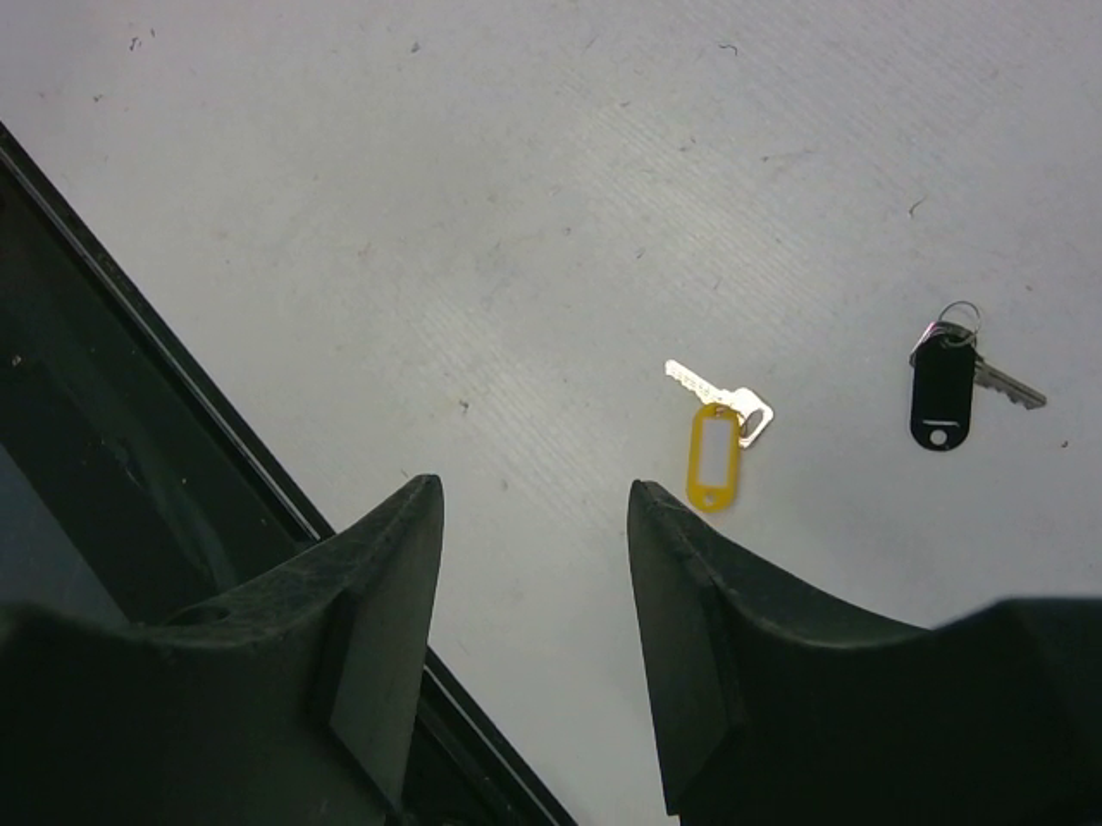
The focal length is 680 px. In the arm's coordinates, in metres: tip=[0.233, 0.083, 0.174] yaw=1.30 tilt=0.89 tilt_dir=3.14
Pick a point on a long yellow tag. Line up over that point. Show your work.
Long yellow tag: pixel (713, 451)
Going straight down, the gripper lands at: (659, 442)
Offset right in the picture ≈ 0.026 m
Offset up in the picture ≈ -0.003 m
Picture right, in the arm's axes = (cos(yaw), sin(yaw)) = (cos(1.30), sin(1.30)) = (0.267, 0.964)
Picture up, in the arm's axes = (-sin(yaw), cos(yaw)) = (-0.964, 0.267)
Move = offset right · picture right + offset up · picture up = 0.026 · (0.267, 0.964) + (-0.003) · (-0.964, 0.267) = (0.010, 0.024) m
Goal = tip + move = (0.233, 0.083) + (0.010, 0.024) = (0.243, 0.107) m
Length of the move = √(0.010² + 0.024²) = 0.026 m
Lined up already (within 0.02 m)? 0.026 ≥ 0.02, so no
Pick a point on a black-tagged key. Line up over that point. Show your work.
Black-tagged key: pixel (942, 357)
Going straight down, the gripper lands at: (659, 442)
Offset right in the picture ≈ 0.117 m
Offset up in the picture ≈ 0.038 m
Picture right, in the arm's axes = (cos(yaw), sin(yaw)) = (cos(1.30), sin(1.30)) = (0.267, 0.964)
Picture up, in the arm's axes = (-sin(yaw), cos(yaw)) = (-0.964, 0.267)
Move = offset right · picture right + offset up · picture up = 0.117 · (0.267, 0.964) + 0.038 · (-0.964, 0.267) = (-0.005, 0.123) m
Goal = tip + move = (0.233, 0.083) + (-0.005, 0.123) = (0.228, 0.206) m
Length of the move = √((-0.005)² + 0.123²) = 0.123 m
Lined up already (within 0.02 m)? 0.123 ≥ 0.02, so no
